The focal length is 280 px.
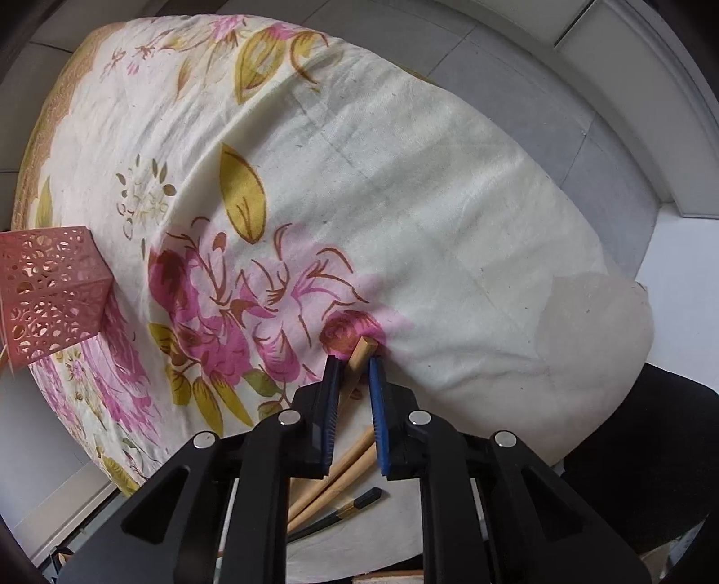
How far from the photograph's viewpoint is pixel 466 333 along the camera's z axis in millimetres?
115

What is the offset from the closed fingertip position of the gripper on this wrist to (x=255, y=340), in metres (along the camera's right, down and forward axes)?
(-0.051, -0.014, 0.004)

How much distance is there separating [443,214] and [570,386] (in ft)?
0.38

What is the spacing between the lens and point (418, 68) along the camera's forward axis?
35.0cm

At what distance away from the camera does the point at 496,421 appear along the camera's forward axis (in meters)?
0.12

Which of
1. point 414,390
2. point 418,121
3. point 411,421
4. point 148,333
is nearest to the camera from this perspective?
point 411,421

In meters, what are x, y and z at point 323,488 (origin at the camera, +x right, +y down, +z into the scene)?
(-0.020, 0.120, 0.144)

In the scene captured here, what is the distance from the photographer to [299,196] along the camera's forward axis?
11.4cm

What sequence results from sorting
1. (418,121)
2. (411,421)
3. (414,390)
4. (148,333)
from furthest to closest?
1. (148,333)
2. (414,390)
3. (418,121)
4. (411,421)

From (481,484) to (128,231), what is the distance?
226 millimetres

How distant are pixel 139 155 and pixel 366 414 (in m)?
0.21

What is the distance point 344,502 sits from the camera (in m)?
0.15

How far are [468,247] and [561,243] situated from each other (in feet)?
0.16

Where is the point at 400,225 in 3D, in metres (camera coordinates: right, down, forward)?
(0.019, -0.029, 0.110)

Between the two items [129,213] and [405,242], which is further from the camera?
[129,213]

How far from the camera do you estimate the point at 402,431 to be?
76mm

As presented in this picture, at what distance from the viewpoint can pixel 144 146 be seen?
0.402 ft

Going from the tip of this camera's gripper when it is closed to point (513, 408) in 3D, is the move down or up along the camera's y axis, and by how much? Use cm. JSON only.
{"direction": "down", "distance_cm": 2.1}

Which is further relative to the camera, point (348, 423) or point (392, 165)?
point (348, 423)

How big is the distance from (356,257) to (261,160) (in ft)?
0.21

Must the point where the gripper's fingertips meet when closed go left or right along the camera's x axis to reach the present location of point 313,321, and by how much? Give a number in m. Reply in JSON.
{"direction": "left", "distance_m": 0.020}

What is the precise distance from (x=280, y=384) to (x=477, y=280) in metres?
0.11

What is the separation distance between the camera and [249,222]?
12.0 centimetres

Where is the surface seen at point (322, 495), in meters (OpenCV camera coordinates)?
(-0.021, 0.129, 0.146)

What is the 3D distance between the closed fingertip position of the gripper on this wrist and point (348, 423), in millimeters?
30

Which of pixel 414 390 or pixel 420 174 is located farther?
pixel 414 390

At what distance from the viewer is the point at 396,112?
100mm
